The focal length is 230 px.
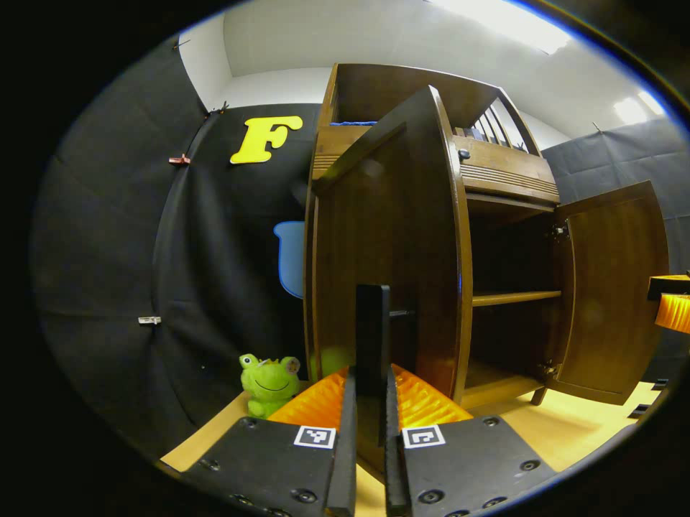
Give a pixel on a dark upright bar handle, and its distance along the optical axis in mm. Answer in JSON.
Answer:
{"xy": [372, 337], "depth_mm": 118}

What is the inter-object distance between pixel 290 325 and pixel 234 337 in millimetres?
232

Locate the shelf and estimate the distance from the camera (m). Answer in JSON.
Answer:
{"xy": [515, 297], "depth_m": 0.346}

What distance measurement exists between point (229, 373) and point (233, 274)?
459 mm

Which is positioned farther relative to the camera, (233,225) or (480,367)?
(233,225)

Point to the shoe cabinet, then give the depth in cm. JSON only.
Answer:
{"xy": [507, 179], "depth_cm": 36.3}

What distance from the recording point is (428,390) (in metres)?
0.090

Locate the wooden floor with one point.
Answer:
(578, 423)

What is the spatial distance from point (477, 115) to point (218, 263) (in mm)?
1230

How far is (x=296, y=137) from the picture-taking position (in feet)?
2.884

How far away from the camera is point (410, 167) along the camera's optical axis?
166 millimetres

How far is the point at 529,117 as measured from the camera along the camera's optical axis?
1.381 metres

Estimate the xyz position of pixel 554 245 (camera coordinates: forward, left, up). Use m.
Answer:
(0.375, -0.490, 0.038)

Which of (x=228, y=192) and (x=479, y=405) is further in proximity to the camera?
(x=228, y=192)

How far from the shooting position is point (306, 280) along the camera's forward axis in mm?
386

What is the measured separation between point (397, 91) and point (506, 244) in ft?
2.412

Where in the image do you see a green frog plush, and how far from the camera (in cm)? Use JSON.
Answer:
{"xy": [269, 383], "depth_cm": 43.4}

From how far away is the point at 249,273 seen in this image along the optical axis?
79.3 centimetres

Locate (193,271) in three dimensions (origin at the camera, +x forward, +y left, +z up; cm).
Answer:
(75.2, 58.8, -5.6)

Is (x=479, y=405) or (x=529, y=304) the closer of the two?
(x=479, y=405)

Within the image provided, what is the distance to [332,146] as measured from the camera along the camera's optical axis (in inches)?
15.27

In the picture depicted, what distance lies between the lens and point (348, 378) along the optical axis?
0.114 metres
